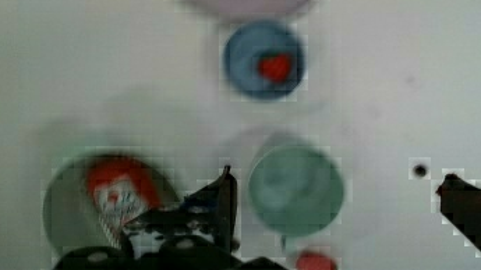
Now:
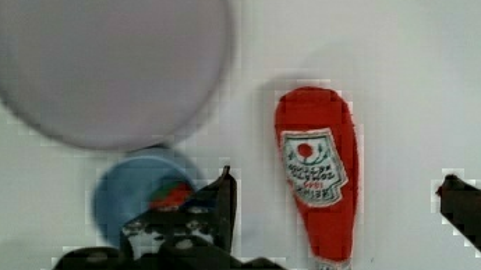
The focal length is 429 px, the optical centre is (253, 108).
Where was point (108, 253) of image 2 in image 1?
on the gripper
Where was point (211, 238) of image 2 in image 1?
on the gripper
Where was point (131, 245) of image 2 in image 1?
on the gripper
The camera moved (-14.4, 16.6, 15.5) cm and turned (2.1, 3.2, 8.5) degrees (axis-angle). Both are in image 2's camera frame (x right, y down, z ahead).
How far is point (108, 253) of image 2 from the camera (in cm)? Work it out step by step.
In image 1: it moves with the camera, so can't triangulate
Estimated depth ≈ 9.4 cm
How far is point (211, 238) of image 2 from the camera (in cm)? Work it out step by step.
In image 1: it moves with the camera, so can't triangulate
Estimated depth ≈ 11.0 cm
